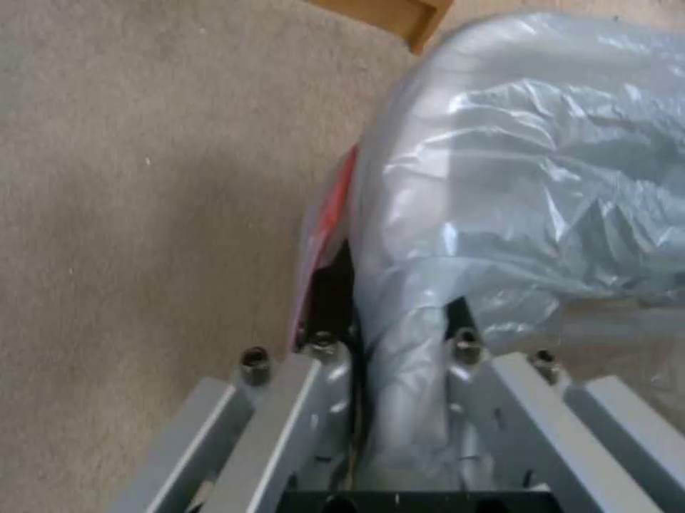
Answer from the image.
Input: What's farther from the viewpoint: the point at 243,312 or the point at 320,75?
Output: point at 320,75
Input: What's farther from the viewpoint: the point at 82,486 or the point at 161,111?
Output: point at 161,111
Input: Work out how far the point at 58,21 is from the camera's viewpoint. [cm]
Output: 32.0
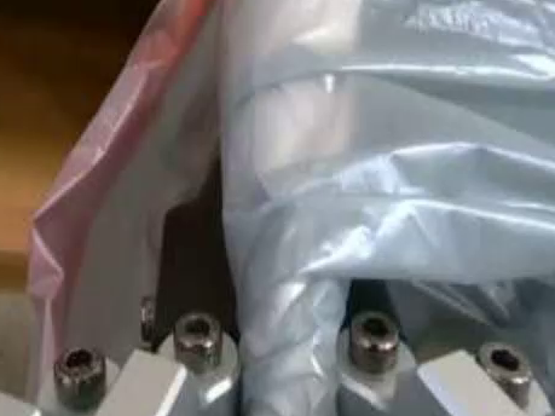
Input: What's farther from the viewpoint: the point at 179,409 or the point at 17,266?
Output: point at 17,266
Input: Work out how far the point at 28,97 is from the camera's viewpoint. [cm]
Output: 47.2
